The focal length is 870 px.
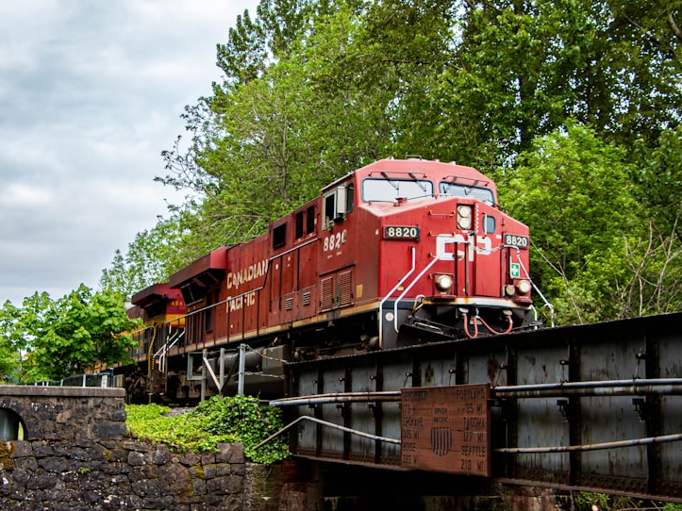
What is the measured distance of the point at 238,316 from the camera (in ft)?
67.6

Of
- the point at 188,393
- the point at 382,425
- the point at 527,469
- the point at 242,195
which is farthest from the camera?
the point at 242,195

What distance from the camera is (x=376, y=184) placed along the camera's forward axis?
15.3 m

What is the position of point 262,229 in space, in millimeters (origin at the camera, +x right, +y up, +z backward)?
(-3098, 1025, -34267)

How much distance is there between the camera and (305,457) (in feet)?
45.1

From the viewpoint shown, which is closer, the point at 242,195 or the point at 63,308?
the point at 63,308

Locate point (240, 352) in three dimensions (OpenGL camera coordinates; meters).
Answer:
(-1.92, -1.84, -16.41)

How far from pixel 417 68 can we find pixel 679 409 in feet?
89.9

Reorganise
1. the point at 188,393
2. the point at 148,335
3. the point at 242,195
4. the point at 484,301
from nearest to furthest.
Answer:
the point at 484,301 → the point at 188,393 → the point at 148,335 → the point at 242,195

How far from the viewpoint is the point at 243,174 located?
34773 mm

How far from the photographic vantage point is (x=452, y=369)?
10552mm

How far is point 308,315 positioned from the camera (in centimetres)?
1617

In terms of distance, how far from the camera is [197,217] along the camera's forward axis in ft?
118

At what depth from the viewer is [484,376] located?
9997 millimetres

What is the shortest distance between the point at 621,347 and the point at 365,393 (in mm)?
4351

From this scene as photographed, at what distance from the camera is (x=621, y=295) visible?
20.2 m

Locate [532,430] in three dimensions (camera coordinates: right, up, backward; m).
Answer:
(2.00, -1.83, -9.18)

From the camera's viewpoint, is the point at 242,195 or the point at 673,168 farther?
the point at 242,195

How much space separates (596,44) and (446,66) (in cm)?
558

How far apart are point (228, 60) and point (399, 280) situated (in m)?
42.5

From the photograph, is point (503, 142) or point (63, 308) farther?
point (503, 142)

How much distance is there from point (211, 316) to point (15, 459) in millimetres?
10088

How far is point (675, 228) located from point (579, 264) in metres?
2.92
